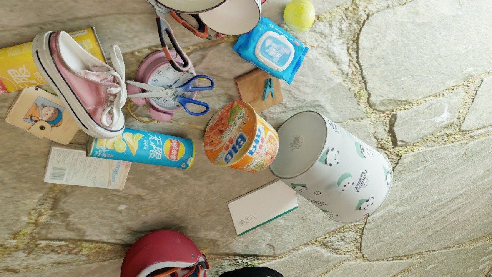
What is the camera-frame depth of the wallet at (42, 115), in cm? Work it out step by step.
Edge pixels: (13, 101), (77, 131)
Physical size parallel to the image plane: about 13.0 cm
Apparent size = sqrt((77 - 13)^2 + (131 - 101)^2) = 71 px
Focal length: about 350 px
Distance = focal length * physical size / apparent size = 350 * 13.0 / 71 = 64.1 cm
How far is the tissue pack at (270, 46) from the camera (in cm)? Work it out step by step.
Edge pixels: (240, 35), (298, 69)
Physical size parallel to the image plane: about 14.0 cm
Apparent size = sqrt((298 - 240)^2 + (69 - 35)^2) = 67 px
Distance = focal length * physical size / apparent size = 350 * 14.0 / 67 = 73.1 cm
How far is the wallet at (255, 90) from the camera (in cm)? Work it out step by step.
Edge pixels: (240, 98), (279, 80)
Physical size parallel to the image plane: about 10.0 cm
Apparent size = sqrt((279 - 240)^2 + (98 - 80)^2) = 43 px
Distance = focal length * physical size / apparent size = 350 * 10.0 / 43 = 81.4 cm
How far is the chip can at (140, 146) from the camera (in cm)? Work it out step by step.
Edge pixels: (87, 139), (195, 154)
Physical size parallel to the image plane: about 22.6 cm
Apparent size = sqrt((195 - 87)^2 + (154 - 139)^2) = 109 px
Distance = focal length * physical size / apparent size = 350 * 22.6 / 109 = 72.6 cm
